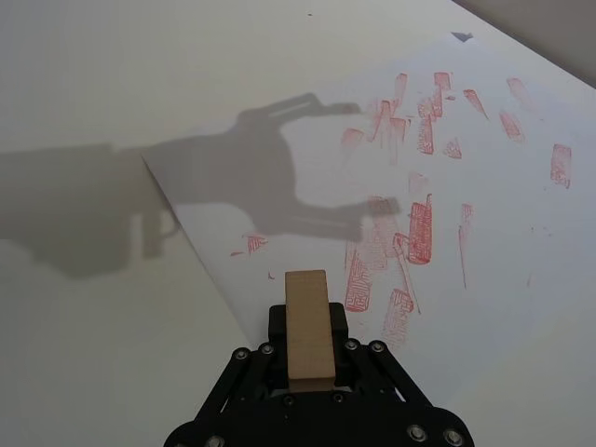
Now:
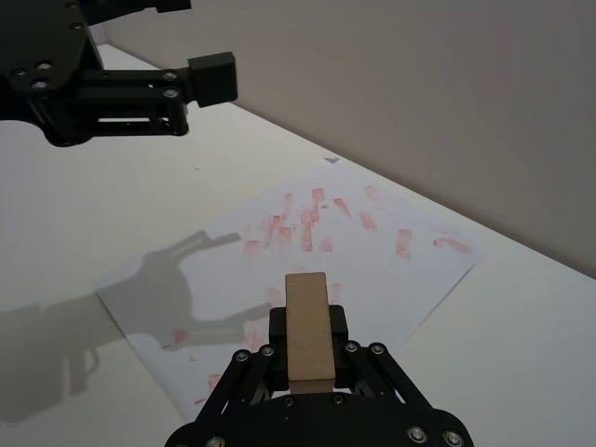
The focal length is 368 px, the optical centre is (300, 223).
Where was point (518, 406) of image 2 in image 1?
out of view
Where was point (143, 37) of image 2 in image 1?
out of view
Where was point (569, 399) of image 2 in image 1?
out of view
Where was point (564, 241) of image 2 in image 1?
out of view
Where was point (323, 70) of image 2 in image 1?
out of view
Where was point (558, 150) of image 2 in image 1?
out of view
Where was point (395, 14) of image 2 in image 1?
out of view
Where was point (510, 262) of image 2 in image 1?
out of view
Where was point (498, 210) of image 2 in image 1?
out of view
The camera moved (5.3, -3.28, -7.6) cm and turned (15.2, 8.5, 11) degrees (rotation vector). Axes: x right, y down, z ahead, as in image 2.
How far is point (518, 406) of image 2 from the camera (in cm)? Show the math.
Match in image 1: out of view, so can't triangulate
Depth by eye ~ 25.0 cm
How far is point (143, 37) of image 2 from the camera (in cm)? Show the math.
Match in image 1: out of view, so can't triangulate
Depth by eye ~ 59.8 cm
